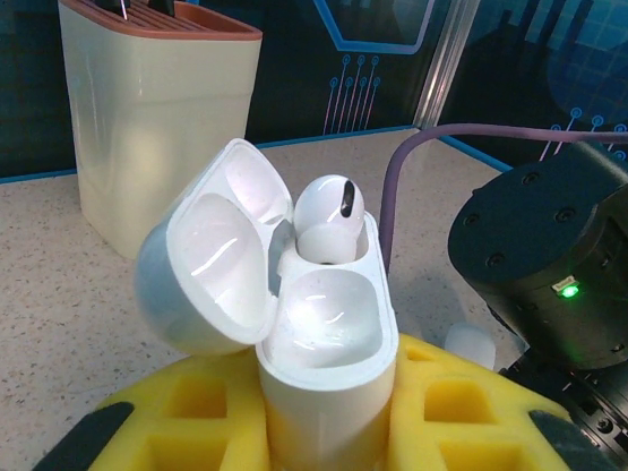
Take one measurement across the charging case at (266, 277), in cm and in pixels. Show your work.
Actual size ≈ 4.4 cm
Edge pixels: (184, 191), (386, 404)
Apparent size = √((386 − 184)² + (404 − 191)²) = 294 px
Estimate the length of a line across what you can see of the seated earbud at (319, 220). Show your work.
Actual size ≈ 1.4 cm
Edge pixels: (294, 220), (362, 220)
Apparent size = 362 − 294 = 68 px
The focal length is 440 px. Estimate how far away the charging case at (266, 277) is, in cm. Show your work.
Depth = focal length × actual size ÷ apparent size = 440 × 4.4 ÷ 294 = 6.6 cm
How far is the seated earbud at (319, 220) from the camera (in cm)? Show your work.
Depth = focal length × actual size ÷ apparent size = 440 × 1.4 ÷ 68 = 9.1 cm
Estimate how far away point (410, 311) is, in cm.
41.3
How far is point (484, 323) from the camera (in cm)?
42.1
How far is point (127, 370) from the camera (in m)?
0.30
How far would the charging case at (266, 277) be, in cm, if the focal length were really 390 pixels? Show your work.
Depth = focal length × actual size ÷ apparent size = 390 × 4.4 ÷ 294 = 5.8 cm
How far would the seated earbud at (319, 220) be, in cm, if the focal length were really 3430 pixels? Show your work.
Depth = focal length × actual size ÷ apparent size = 3430 × 1.4 ÷ 68 = 70.6 cm
